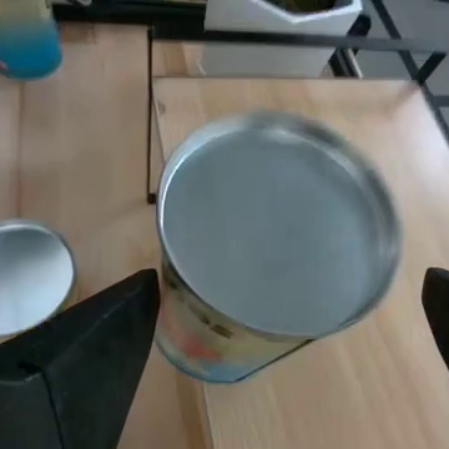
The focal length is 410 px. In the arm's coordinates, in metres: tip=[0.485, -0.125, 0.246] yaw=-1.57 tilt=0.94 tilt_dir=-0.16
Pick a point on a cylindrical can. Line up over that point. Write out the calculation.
Cylindrical can: at (14, 23)
Going straight down, the gripper lands at: (303, 293)
Offset right in the picture ≈ -0.197 m
Offset up in the picture ≈ 0.284 m
Picture right, in the arm's axes = (cos(yaw), sin(yaw)) = (cos(-1.57), sin(-1.57)) = (0.001, -1.000)
Picture up, in the arm's axes = (-sin(yaw), cos(yaw)) = (1.000, 0.001)
Move = offset right × picture right + offset up × picture up = -0.197 × (0.001, -1.000) + 0.284 × (1.000, 0.001) = (0.284, 0.197) m
Target = tip + move = (0.485, -0.125) + (0.284, 0.197) = (0.769, 0.072) m
Distance to move = √(0.284² + 0.197²) = 0.346 m
Lined up before moving (within 0.02 m)? 0.346 ≥ 0.02, so no
